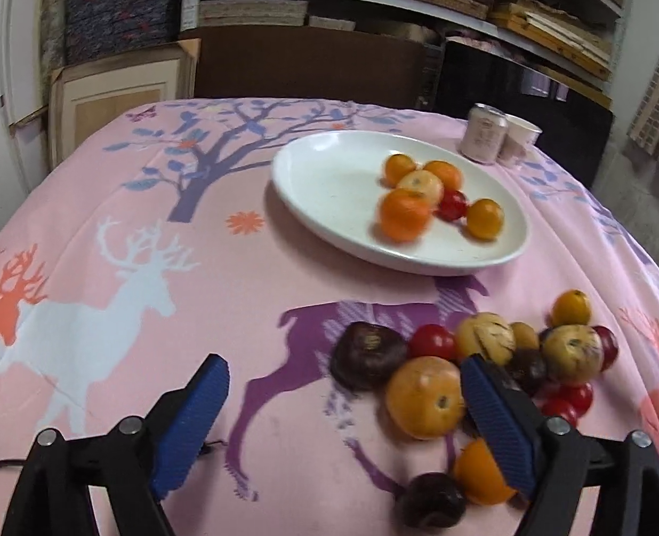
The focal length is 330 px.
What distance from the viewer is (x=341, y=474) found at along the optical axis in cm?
13.9

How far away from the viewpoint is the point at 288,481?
0.437ft

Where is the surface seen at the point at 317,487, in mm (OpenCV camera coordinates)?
(-7, 105, 133)

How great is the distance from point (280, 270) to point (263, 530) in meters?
0.173

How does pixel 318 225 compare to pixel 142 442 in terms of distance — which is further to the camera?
pixel 318 225

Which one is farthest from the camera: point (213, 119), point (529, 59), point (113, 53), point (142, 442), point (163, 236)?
point (529, 59)

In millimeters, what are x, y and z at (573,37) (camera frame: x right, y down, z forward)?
(1040, -1009, 846)

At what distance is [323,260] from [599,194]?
5.650 ft

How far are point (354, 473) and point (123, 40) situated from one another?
149.6 centimetres

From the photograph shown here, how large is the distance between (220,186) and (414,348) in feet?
0.807

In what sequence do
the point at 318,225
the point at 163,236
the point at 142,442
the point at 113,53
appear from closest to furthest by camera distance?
the point at 142,442, the point at 318,225, the point at 163,236, the point at 113,53

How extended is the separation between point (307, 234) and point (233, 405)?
156mm

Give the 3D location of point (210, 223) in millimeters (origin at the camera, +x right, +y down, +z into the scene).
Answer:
(-103, -39, 270)

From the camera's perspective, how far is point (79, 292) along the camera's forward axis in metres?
0.187

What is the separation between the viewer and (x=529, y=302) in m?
0.245

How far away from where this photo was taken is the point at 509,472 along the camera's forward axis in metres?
0.063

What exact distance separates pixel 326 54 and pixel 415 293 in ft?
3.505

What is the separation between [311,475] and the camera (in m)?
0.137

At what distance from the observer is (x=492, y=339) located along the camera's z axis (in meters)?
0.171

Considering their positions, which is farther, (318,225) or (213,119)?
(213,119)

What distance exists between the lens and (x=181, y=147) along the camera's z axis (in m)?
0.379

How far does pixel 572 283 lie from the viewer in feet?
0.882

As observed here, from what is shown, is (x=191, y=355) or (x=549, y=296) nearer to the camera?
(x=191, y=355)
